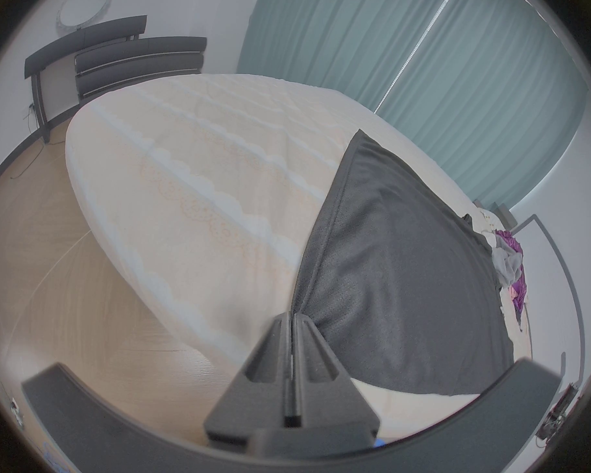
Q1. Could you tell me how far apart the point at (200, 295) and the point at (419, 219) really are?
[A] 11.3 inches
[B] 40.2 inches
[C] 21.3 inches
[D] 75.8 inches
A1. [A]

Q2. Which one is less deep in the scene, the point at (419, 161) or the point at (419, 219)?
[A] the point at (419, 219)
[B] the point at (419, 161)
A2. [A]

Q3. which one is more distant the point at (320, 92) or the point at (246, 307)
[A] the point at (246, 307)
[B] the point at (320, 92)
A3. [B]

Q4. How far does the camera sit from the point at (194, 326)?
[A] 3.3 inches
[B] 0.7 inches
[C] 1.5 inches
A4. [A]

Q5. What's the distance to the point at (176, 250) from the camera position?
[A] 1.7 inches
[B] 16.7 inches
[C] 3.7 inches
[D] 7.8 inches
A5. [C]

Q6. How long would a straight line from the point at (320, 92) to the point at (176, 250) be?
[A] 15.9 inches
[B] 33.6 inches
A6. [B]

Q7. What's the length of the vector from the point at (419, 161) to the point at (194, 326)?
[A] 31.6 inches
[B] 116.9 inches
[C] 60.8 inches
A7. [A]

